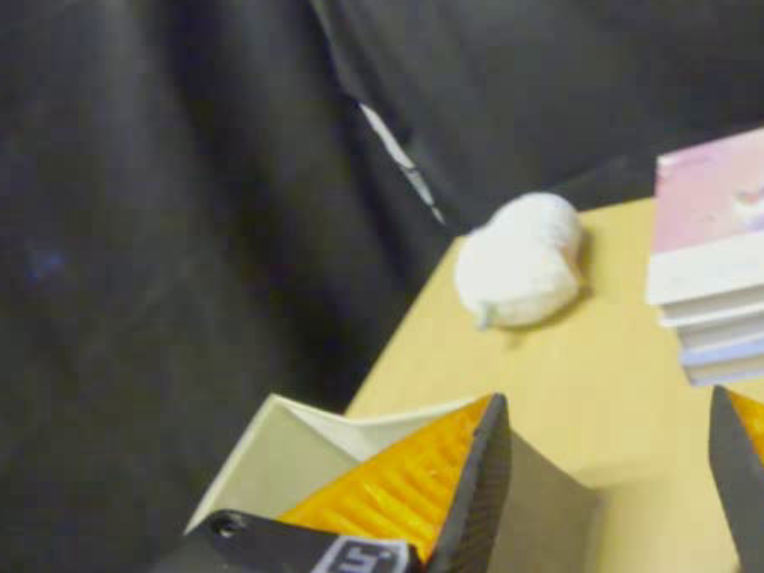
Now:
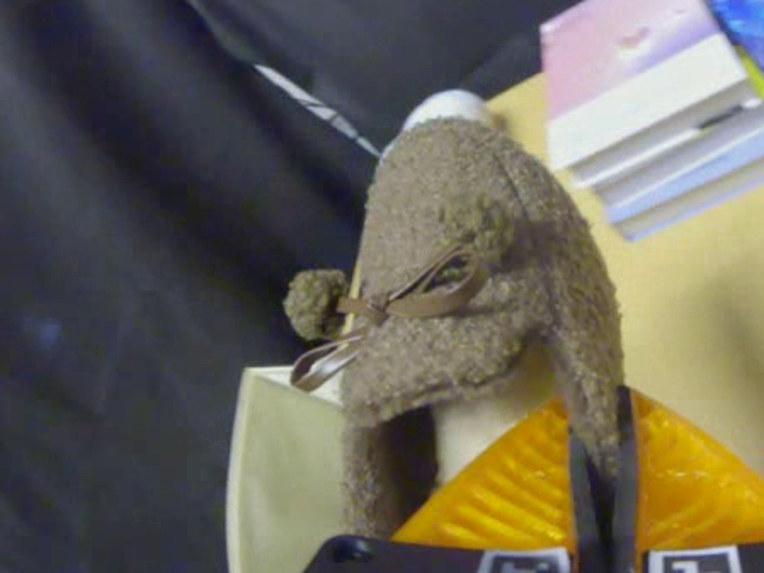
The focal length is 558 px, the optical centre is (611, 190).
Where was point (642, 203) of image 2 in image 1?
[720, 353]
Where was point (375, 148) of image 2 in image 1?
[448, 224]
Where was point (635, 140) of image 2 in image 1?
[734, 295]
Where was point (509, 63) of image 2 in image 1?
[607, 181]
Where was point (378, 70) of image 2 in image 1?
[478, 150]
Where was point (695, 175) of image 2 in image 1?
out of view
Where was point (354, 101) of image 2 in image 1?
[444, 171]
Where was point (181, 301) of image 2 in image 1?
[204, 306]
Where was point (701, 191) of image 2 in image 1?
out of view
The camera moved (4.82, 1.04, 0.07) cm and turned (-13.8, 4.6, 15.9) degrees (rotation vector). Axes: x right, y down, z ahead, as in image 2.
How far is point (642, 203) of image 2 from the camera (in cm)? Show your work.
Same point in image 1: (720, 353)
Lens distortion: too large to triangulate
Depth ≈ 43.7 cm
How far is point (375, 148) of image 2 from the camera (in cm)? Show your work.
Same point in image 1: (448, 224)
Lens distortion: too large to triangulate
Depth ≈ 88.9 cm
